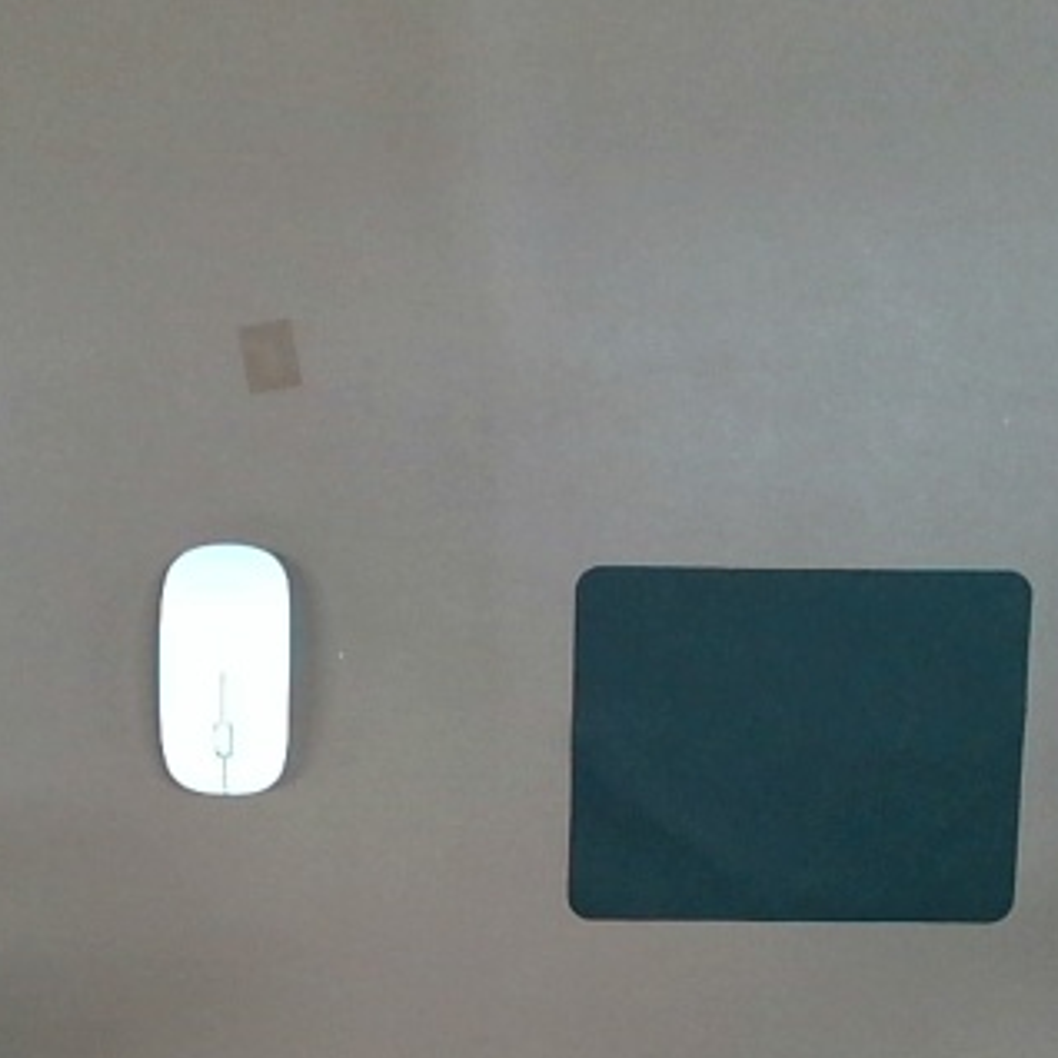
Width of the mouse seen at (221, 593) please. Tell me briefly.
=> Something like 0.060 meters.
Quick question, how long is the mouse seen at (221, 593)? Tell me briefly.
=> I'd guess 0.113 meters.
